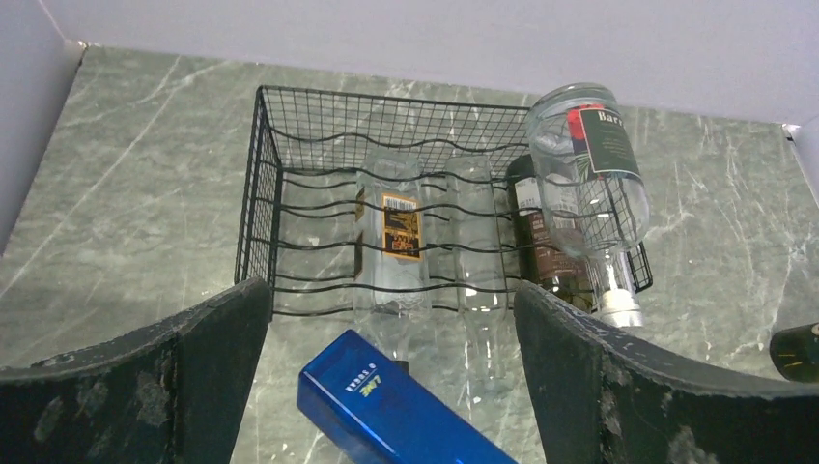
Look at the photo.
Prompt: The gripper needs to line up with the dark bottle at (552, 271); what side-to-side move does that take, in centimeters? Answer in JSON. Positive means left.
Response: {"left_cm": -16.0}

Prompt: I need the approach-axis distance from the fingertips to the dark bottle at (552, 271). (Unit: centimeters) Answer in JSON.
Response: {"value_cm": 17.4}

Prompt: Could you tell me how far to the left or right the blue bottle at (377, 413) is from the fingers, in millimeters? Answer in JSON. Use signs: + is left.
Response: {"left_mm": 16}

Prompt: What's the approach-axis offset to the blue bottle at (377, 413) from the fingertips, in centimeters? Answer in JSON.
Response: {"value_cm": 0.8}

